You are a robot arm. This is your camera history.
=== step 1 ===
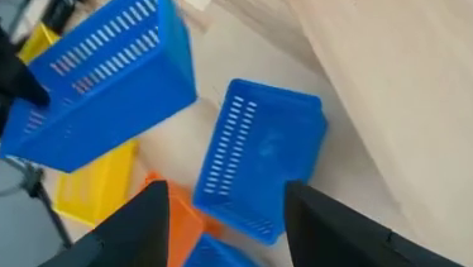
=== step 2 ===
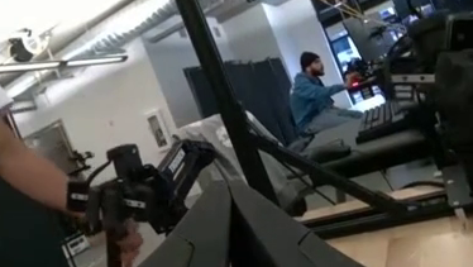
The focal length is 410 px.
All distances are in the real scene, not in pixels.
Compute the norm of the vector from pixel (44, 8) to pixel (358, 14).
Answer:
Around 387 cm
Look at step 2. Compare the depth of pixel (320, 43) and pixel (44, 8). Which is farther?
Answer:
Pixel (320, 43)
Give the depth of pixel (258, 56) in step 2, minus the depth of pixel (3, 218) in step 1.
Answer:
329 cm
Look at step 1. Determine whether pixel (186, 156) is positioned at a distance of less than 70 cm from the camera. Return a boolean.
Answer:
True
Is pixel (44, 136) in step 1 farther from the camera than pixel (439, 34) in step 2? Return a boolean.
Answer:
False
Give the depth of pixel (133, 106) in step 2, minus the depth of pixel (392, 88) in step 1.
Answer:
530 cm
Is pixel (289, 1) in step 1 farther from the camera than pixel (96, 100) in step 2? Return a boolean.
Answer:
False
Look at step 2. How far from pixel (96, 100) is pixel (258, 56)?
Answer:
Around 231 cm
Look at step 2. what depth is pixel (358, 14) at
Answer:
Around 546 cm
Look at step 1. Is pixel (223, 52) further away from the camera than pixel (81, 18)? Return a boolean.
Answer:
False
